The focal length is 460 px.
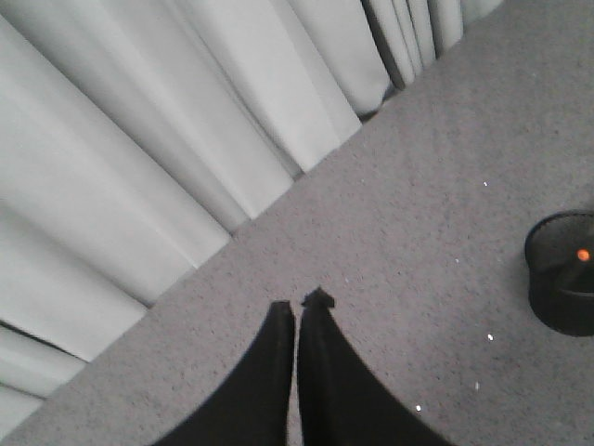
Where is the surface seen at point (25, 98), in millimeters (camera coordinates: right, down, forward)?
(-256, -100, 435)

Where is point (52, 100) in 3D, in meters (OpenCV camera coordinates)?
(-0.238, -0.101, 0.449)

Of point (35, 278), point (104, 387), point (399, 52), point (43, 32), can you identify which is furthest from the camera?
point (399, 52)

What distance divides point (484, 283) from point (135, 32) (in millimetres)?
460

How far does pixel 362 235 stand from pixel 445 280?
0.126m

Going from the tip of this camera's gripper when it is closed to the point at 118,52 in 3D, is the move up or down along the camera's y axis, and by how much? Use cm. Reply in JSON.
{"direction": "up", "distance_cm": 19.1}

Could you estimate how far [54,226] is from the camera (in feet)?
1.836

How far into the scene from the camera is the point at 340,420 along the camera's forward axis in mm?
66

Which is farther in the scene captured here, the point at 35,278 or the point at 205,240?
the point at 205,240

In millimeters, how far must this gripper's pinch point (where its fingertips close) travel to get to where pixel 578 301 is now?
384

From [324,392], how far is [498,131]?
0.639 m

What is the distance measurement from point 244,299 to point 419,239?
24.3 cm

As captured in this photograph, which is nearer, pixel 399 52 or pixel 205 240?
pixel 205 240

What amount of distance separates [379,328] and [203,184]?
0.307 metres

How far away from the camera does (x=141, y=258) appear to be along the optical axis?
0.647m

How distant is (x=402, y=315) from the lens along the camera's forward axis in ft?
1.719

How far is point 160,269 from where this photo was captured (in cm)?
67.0

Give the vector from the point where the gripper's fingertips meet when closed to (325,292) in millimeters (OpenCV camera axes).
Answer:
(35, 77, 459)

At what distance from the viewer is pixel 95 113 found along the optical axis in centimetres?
48.7

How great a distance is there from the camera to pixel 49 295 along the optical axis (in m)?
0.556

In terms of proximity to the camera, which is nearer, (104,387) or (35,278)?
(35,278)

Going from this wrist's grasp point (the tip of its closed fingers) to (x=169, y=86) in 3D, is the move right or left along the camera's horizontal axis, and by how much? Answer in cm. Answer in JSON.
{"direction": "left", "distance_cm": 14.4}

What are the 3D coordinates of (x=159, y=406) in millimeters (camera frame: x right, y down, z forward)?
(-169, 247, 565)

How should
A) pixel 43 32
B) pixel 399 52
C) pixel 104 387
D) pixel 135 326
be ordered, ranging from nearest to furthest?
pixel 43 32
pixel 104 387
pixel 135 326
pixel 399 52

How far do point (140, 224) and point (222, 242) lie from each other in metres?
0.136

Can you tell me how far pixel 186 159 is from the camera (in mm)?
609

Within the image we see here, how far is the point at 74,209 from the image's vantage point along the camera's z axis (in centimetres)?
55.9
